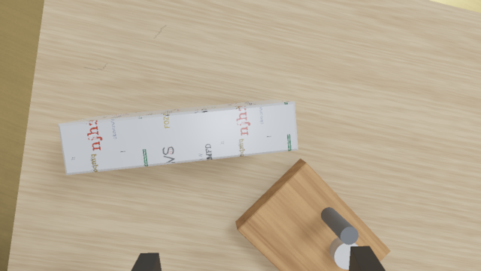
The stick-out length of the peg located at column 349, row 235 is 2.5 centimeters.
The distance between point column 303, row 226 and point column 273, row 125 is 6.4 centimeters.
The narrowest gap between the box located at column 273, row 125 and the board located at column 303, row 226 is 1.7 centimeters.
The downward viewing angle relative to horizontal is 81 deg.
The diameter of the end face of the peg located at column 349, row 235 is 0.8 centimeters.
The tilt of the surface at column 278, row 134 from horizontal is 0 deg.
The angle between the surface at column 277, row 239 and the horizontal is 0 deg.
